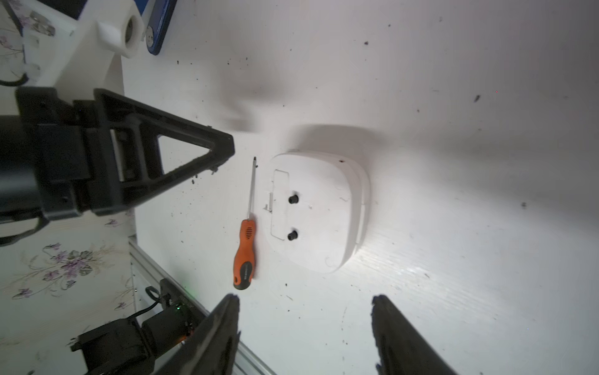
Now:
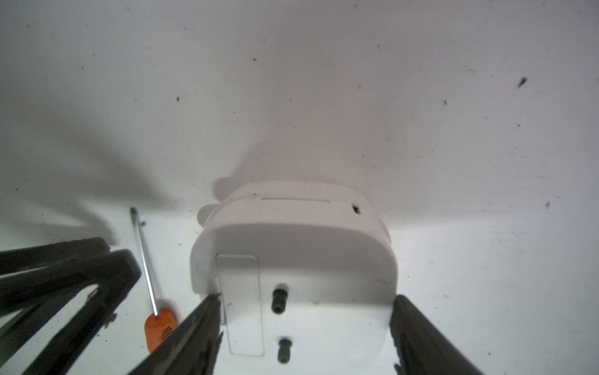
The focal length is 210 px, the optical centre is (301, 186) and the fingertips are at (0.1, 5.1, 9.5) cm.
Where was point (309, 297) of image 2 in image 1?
[308, 203]
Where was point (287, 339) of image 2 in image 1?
[296, 231]
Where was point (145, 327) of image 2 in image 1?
[241, 222]
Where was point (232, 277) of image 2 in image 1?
[278, 183]
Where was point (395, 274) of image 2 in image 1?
[350, 196]
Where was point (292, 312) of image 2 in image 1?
[300, 211]
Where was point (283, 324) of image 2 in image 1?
[295, 218]
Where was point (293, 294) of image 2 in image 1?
[301, 199]
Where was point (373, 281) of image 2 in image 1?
[338, 198]
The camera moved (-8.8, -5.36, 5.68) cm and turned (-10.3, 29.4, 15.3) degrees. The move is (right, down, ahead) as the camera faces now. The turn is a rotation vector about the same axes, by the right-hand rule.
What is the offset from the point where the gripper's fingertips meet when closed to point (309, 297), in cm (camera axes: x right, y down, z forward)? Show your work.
Same point in image 1: (308, 203)
Lens distortion: small
Without the rotation = (308, 203) rotated by (10.3, -29.4, -15.3) degrees = (192, 178)
Disparity in y = 178 - 297 = -119 px
Pixels from centre = 178 - 186 = -8 px
Depth = (focal length * move down - pixels from centre * move ahead) / disparity = (210 * (-5.36) - (-8) * 5.68) / (-119) = (-1125.6 - (-45.44)) / (-119) = -1080.16 / (-119) = 9.1 cm
Right of the camera ~ 0.4 cm
Down from the camera ~ 4.5 cm
Offset = (right, down, depth) - fingertips = (0.4, 4.5, 9.1) - (0.1, 5.1, 9.5) = (0.3, -0.6, -0.4) cm
Would the fingertips close on that exact spot? yes
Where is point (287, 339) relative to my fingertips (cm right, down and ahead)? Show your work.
Same point in image 1: (296, 231)
Lens distortion: small
Without the rotation = (296, 231) rotated by (10.3, -29.4, -15.3) degrees = (188, 211)
Disparity in y = 211 - 339 = -128 px
Pixels from centre = 211 - 186 = 25 px
Depth = (focal length * move down - pixels from centre * move ahead) / disparity = (210 * (-5.36) - 25 * 5.68) / (-128) = (-1125.6 - 142) / (-128) = -1267.6 / (-128) = 9.9 cm
Right of the camera ~ -0.6 cm
Down from the camera ~ 6.7 cm
Offset = (right, down, depth) - fingertips = (-0.6, 6.7, 9.9) - (0.1, 5.1, 9.5) = (-0.7, 1.6, 0.4) cm
Would the fingertips close on that exact spot? maybe
